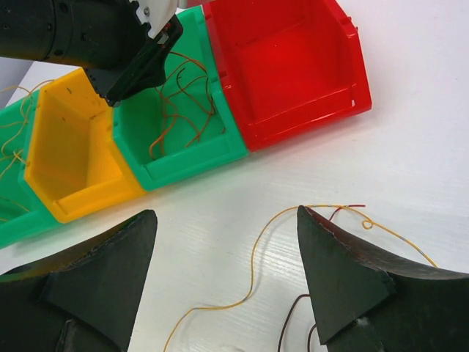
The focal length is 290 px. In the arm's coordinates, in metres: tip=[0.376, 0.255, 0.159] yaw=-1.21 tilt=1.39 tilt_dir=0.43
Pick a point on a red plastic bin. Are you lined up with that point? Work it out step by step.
Red plastic bin: at (289, 56)
Spot straight below the gripper: (285, 266)
Offset right in the picture ≈ 0.031 m
Offset up in the picture ≈ 0.238 m
Picture right, in the arm's axes = (cos(yaw), sin(yaw)) = (cos(-1.21), sin(-1.21)) = (0.353, -0.936)
Picture up, in the arm's axes = (-sin(yaw), cos(yaw)) = (0.936, 0.353)
Move = offset right * picture right + offset up * picture up = 0.031 * (0.353, -0.936) + 0.238 * (0.936, 0.353) = (0.234, 0.055) m
New position = tip + move = (0.376, 0.255) + (0.234, 0.055) = (0.610, 0.310) m
Distance to move = sqrt(0.234^2 + 0.055^2) = 0.240 m
Lined up (within 0.02 m)? 0.240 >= 0.02, so no
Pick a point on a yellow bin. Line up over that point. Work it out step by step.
Yellow bin: at (78, 174)
Spot straight below the gripper: (285, 266)
Offset right in the picture ≈ -0.259 m
Offset up in the picture ≈ 0.134 m
Picture right, in the arm's axes = (cos(yaw), sin(yaw)) = (cos(-1.21), sin(-1.21)) = (0.353, -0.936)
Picture up, in the arm's axes = (-sin(yaw), cos(yaw)) = (0.936, 0.353)
Move = offset right * picture right + offset up * picture up = -0.259 * (0.353, -0.936) + 0.134 * (0.936, 0.353) = (0.034, 0.290) m
New position = tip + move = (0.376, 0.255) + (0.034, 0.290) = (0.410, 0.545) m
Distance to move = sqrt(0.034^2 + 0.290^2) = 0.292 m
Already lined up (within 0.02 m)? 0.292 >= 0.02, so no
